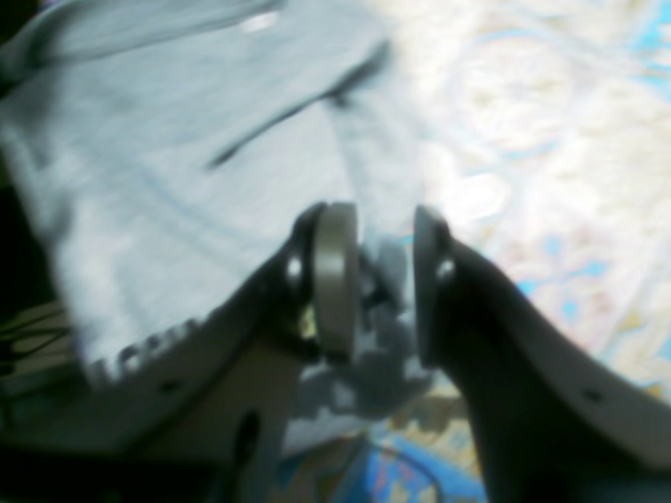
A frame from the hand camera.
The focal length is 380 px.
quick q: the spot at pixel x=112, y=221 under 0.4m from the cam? Yep.
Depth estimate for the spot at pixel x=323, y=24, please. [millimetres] Estimated at 215mm.
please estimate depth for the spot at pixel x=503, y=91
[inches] 9.1in or so.
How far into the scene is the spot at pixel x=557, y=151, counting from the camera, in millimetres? 227mm or so.
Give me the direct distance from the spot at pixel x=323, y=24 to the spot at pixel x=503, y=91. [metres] Close to 0.116m.
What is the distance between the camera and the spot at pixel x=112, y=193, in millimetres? It's about 213mm away.
